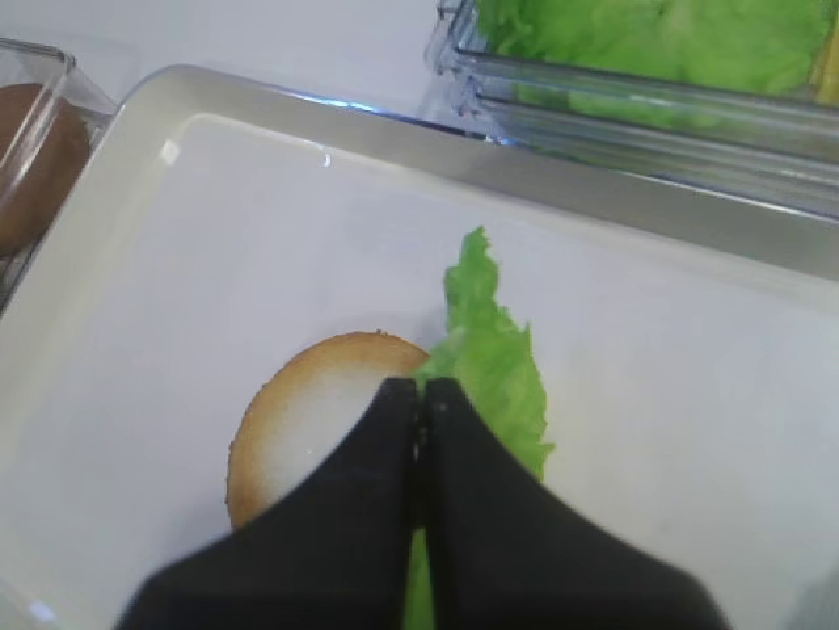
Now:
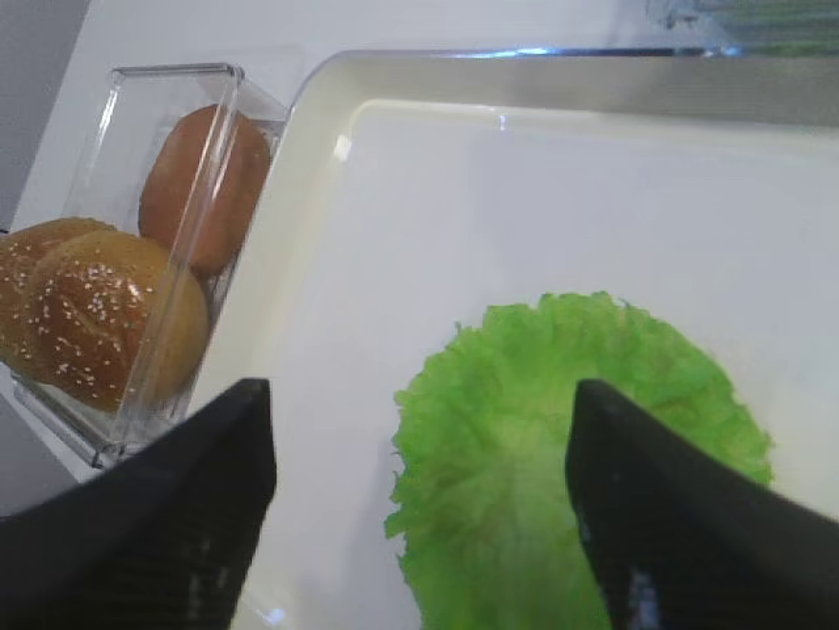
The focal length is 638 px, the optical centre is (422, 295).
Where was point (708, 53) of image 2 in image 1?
[488, 139]
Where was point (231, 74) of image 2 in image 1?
[61, 59]
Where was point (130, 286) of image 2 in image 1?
out of view
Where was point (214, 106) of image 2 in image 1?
[36, 87]
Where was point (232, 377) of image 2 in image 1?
[15, 364]
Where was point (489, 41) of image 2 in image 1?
[323, 86]
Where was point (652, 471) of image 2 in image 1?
on the gripper
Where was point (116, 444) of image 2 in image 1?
out of view
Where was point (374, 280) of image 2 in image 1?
[186, 282]
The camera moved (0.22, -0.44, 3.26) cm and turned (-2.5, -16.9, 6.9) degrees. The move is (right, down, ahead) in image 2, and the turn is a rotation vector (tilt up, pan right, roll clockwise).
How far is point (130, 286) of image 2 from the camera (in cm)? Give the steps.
In image 1: out of view, so can't triangulate
Depth ≈ 31.5 cm
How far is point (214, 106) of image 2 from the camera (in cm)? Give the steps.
In image 1: (36, 87)
Lens distortion: small
Without the rotation = (36, 87) rotated by (2.5, 16.9, -6.9) degrees = (236, 116)
Disparity in x = 236 - 214 = 22 px
Pixels from centre = 236 - 422 = -186 px
Depth = (focal length × move right - pixels from centre × move ahead) / disparity = (638 × 0.22 - (-186) × 3.26) / 22 = (140.36 - (-606.36)) / 22 = 746.72 / 22 = 33.9 cm
